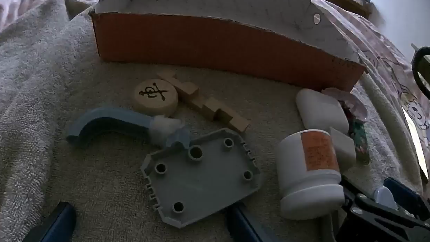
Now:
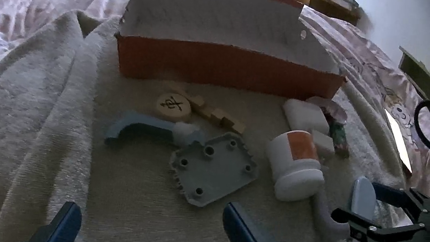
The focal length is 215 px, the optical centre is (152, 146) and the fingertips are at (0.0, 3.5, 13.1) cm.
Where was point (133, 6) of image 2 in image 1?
out of view
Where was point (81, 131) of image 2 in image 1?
[39, 127]
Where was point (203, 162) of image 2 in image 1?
[187, 167]
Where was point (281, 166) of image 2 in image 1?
[291, 177]
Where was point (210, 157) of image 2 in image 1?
[197, 162]
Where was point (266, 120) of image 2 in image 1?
[273, 114]
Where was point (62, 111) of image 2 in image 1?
[19, 104]
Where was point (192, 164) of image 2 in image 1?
[171, 171]
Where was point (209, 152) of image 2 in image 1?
[196, 154]
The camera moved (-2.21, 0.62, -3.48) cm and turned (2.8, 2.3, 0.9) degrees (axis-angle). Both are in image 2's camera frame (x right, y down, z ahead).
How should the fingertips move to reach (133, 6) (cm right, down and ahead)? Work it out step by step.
In image 1: out of view, so can't triangulate
Estimated depth ≈ 25.3 cm
Right of the camera ≈ -2.6 cm
Down from the camera ≈ -19.7 cm
Offset = (right, down, depth) - fingertips = (-2.6, -19.7, 25.3) - (0.0, 3.5, 13.1) = (-2.6, -23.2, 12.2) cm
Would the fingertips close on that exact spot? no
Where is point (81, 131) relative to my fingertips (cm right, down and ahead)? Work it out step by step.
In image 1: (39, 127)
Lens distortion: too large to triangulate
Estimated depth ≈ 14.9 cm
Right of the camera ≈ -5.1 cm
Down from the camera ≈ -1.1 cm
Offset = (right, down, depth) - fingertips = (-5.1, -1.1, 14.9) - (0.0, 3.5, 13.1) = (-5.1, -4.6, 1.8) cm
Would the fingertips close on that exact spot? no
